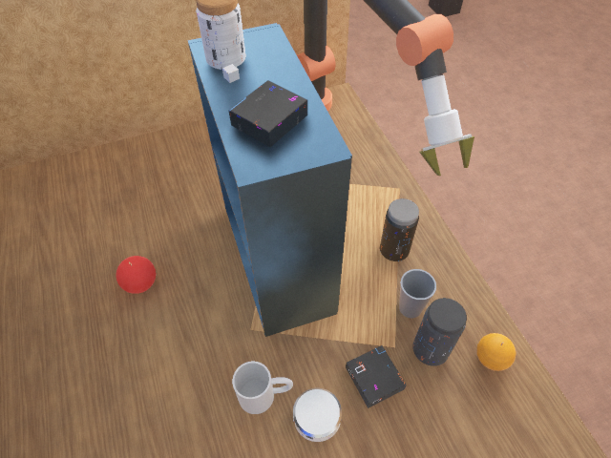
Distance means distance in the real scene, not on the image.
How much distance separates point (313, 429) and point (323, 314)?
22.5 centimetres

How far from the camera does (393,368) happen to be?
2.990 feet

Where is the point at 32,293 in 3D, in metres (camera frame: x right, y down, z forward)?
(-0.574, 0.136, 1.044)

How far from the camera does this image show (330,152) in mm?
655

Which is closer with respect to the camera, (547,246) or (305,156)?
(305,156)

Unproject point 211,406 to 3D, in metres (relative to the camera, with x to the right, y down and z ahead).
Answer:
(-0.171, 0.323, 0.900)

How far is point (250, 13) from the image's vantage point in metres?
1.228

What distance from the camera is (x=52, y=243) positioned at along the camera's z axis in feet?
3.673

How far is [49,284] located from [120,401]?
32.2 centimetres

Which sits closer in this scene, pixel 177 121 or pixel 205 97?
pixel 205 97

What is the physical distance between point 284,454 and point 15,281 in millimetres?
678

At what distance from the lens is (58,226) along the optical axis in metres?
1.148

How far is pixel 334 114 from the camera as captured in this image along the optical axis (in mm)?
1370

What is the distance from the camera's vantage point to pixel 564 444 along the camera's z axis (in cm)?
85.6

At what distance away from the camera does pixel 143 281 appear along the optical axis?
0.998 m

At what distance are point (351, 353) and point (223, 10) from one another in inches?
25.22

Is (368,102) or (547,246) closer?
(547,246)
